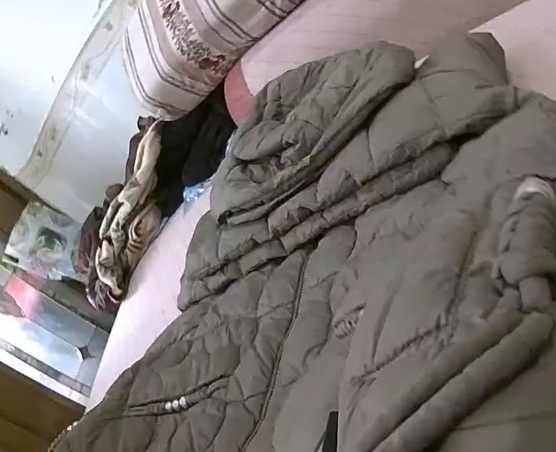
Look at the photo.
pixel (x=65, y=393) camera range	1181 mm
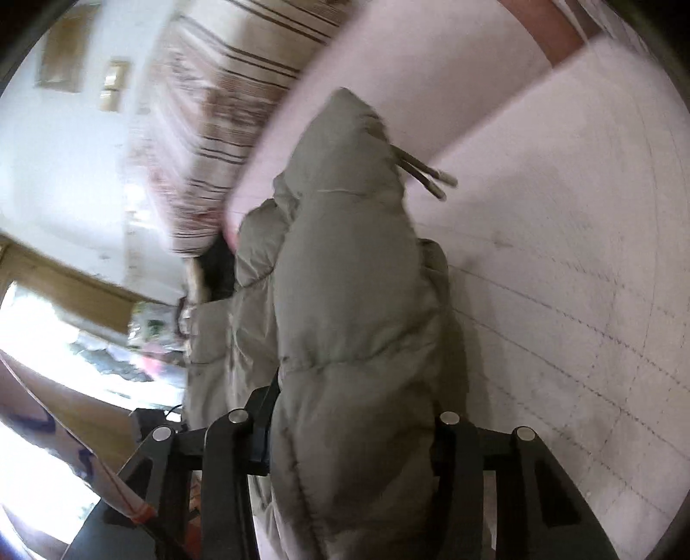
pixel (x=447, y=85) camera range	234 mm
